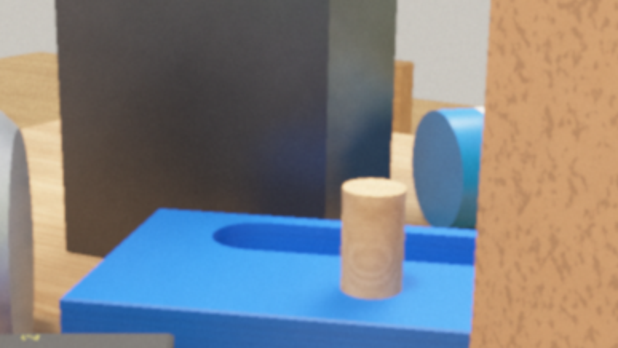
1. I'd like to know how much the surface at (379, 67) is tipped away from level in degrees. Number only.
90
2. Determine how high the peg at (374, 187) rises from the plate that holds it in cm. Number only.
2.4
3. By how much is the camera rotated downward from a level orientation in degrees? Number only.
15
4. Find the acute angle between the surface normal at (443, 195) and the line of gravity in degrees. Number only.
90
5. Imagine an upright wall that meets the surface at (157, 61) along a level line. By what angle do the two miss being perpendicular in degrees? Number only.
90
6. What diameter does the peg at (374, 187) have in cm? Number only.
1.4
